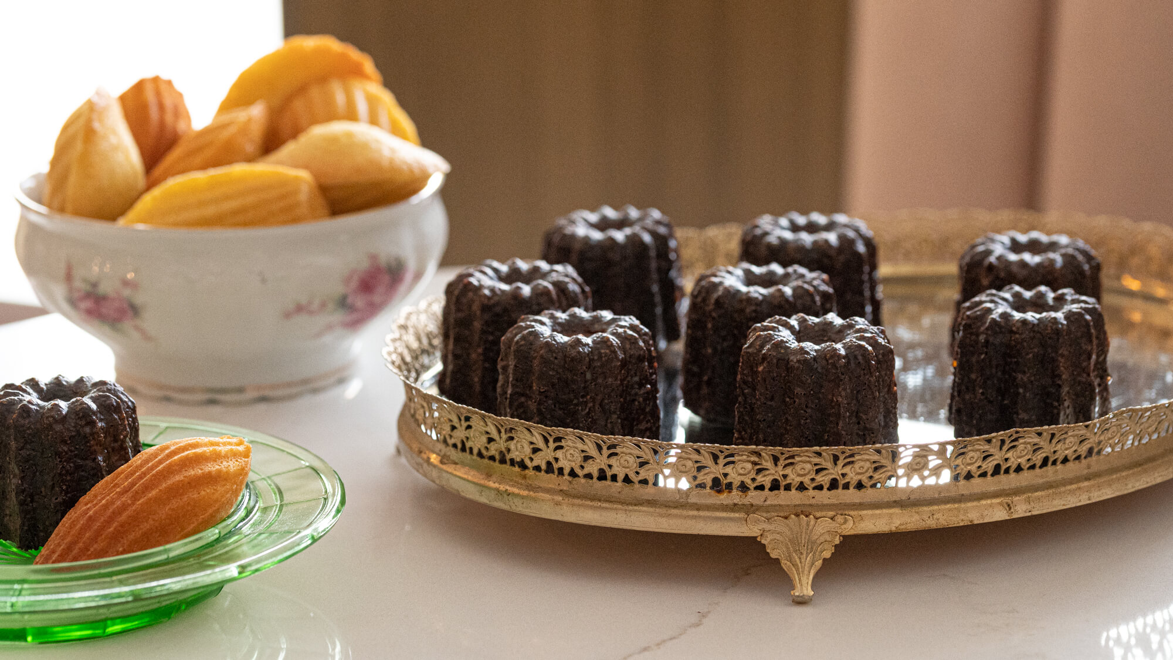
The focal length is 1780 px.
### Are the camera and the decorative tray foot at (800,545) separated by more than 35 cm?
yes

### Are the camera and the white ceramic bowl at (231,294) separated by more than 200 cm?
no

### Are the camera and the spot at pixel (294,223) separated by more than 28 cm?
yes

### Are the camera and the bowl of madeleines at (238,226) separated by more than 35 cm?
yes

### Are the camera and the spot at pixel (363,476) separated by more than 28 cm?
yes

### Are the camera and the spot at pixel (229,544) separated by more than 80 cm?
no

